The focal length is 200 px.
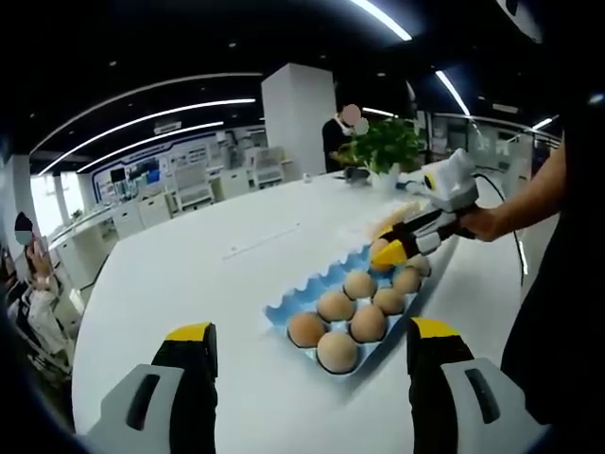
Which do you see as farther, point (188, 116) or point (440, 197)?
point (188, 116)

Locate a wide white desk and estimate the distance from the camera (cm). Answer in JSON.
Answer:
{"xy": [189, 274], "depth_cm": 38.6}

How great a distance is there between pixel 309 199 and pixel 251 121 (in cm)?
606.4

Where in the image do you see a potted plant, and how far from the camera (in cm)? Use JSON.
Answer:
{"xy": [383, 147], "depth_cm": 72.6}

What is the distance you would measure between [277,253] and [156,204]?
2.268 meters

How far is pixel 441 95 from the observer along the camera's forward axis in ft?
11.590

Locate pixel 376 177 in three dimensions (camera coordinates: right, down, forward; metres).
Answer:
(0.313, -0.243, 0.872)

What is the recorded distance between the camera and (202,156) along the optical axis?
5645mm

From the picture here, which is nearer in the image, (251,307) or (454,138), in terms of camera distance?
(251,307)

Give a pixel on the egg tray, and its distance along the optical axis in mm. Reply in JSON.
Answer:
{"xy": [293, 308], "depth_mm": 261}

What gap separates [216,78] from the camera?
286.9cm

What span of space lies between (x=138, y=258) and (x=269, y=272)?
0.487 m

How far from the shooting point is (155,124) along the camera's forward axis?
3.928 m

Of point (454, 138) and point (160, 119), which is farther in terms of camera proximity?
point (454, 138)

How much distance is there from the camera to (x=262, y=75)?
303.8 cm

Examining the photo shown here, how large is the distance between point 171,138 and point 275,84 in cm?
409.7

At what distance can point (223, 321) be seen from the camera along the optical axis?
266 millimetres

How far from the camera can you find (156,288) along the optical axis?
33.7cm

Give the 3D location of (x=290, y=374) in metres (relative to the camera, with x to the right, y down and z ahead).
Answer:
(-0.021, 0.164, 0.186)

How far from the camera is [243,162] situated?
3.174 meters
